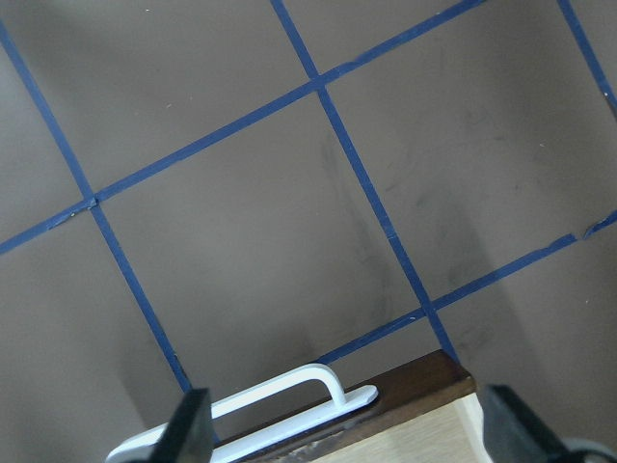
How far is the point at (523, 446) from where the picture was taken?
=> 11.7 cm, roughly.
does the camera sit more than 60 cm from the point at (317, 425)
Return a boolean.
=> False
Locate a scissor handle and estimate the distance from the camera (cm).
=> I can't answer that: there isn't a scissor handle in the photo.
